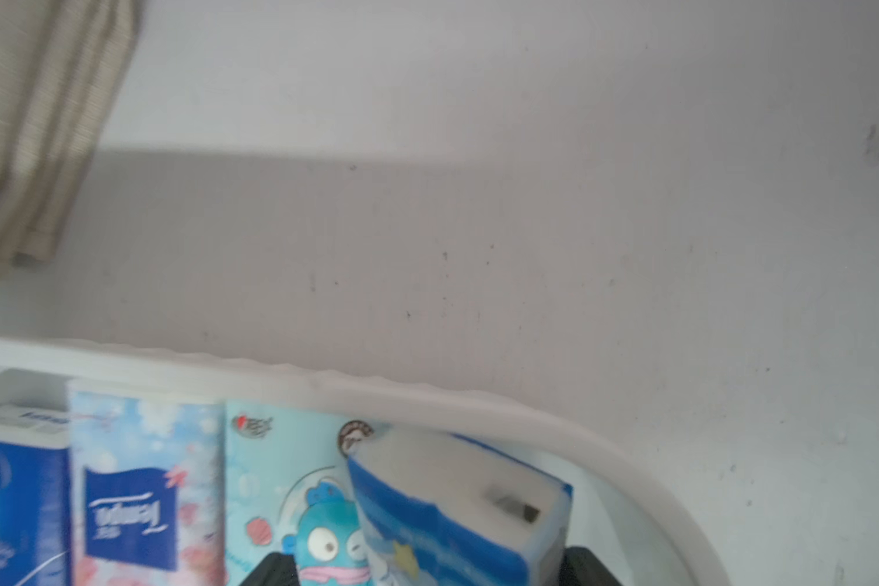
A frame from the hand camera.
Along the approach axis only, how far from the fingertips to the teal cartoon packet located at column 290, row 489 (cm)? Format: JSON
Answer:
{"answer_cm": 1.5}
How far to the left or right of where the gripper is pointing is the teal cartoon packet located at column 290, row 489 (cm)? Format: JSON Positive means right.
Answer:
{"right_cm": -3.2}
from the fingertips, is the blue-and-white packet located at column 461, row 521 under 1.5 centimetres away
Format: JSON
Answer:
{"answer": false}
